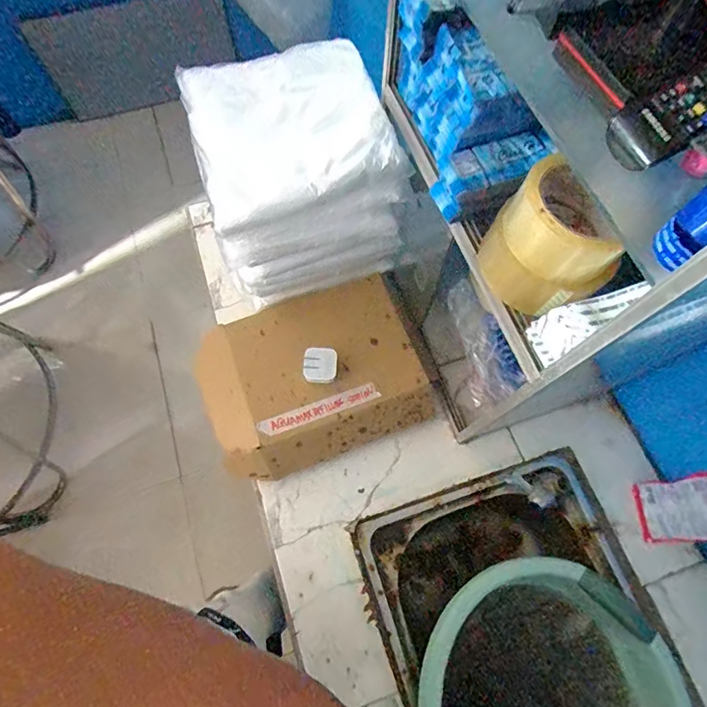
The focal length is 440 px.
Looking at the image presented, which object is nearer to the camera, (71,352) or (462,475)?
(462,475)

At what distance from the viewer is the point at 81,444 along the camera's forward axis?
1717 mm

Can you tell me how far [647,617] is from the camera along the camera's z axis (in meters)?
0.58

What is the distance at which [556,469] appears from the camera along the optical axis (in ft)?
2.15

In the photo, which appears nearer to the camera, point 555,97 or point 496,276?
point 555,97

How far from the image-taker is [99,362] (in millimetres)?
1683

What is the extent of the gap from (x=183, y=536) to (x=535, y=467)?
3.954 feet

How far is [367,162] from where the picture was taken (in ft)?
1.64

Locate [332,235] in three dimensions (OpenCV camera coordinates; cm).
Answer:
(-2.7, -15.3, 56.5)

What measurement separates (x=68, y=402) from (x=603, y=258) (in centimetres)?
190.3

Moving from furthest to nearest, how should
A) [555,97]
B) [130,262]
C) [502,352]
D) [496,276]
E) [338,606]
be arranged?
[130,262]
[338,606]
[502,352]
[496,276]
[555,97]

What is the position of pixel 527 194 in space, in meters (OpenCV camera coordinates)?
(0.143, -0.131, 0.360)

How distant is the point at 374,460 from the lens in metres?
0.67

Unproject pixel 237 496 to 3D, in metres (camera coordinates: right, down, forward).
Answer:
(-0.401, 0.494, 1.512)

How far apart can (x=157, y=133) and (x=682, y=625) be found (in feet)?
7.12

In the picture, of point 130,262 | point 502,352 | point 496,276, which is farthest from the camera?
point 130,262

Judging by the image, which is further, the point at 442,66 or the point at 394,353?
the point at 394,353

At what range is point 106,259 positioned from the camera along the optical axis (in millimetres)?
1619

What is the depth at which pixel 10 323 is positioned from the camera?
1566 millimetres

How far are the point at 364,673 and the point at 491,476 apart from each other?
1.038 feet

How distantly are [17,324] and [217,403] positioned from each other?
1.39 m

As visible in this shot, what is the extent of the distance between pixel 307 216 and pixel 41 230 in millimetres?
1626

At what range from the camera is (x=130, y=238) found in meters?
1.60
